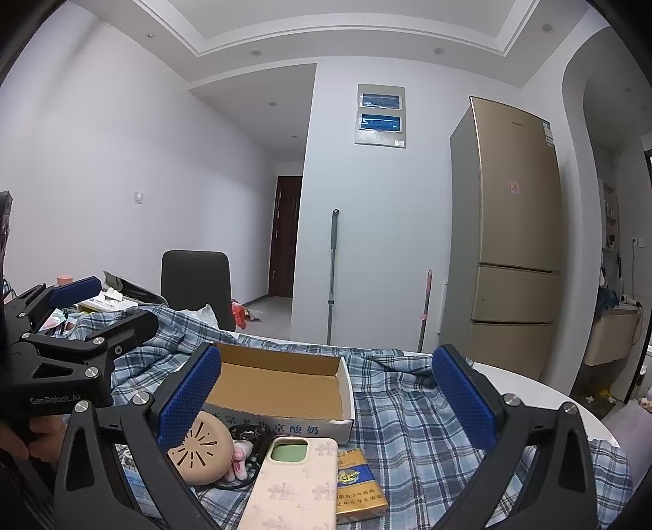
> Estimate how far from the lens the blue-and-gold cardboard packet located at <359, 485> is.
0.5 feet.
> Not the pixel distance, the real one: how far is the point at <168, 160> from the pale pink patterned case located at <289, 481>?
7.7 feet.
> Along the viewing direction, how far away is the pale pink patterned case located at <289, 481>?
0.5 feet.
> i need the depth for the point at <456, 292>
4.0 feet.
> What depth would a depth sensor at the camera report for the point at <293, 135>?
10.1 feet.
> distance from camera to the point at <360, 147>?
4.7 feet.
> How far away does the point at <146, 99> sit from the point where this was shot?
4.0 feet.
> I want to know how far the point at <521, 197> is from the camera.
2.7 feet.
